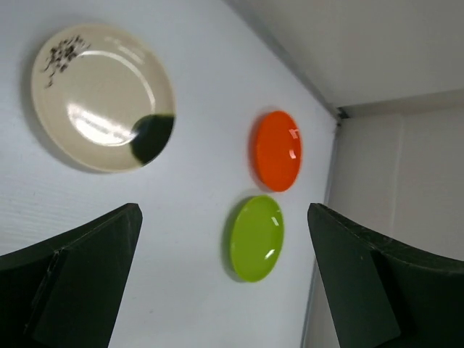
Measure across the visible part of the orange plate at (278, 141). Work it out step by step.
Real size ≈ 15.1 cm
Edges: (277, 111), (277, 191)
Size in the image = 191 − 111 = 80 px
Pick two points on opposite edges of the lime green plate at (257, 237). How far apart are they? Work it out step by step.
Real size ≈ 15.0 cm
Edges: (251, 282), (262, 196)
Size in the image = √((262 − 251)² + (282 − 196)²) = 87 px
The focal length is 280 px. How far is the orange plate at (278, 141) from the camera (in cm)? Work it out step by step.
Distance = focal length × real size ÷ size in the image = 280 × 15.1 ÷ 80 = 52.9 cm
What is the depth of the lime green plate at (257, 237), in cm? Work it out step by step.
Distance = focal length × real size ÷ size in the image = 280 × 15.0 ÷ 87 = 48.3 cm
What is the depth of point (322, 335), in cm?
68.5
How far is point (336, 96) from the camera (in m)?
0.69
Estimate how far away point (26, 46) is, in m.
0.26
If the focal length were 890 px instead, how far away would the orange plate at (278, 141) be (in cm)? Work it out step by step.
Distance = focal length × real size ÷ size in the image = 890 × 15.1 ÷ 80 = 168.0 cm
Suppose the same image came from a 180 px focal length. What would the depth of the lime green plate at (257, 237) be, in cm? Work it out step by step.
Distance = focal length × real size ÷ size in the image = 180 × 15.0 ÷ 87 = 31.0 cm
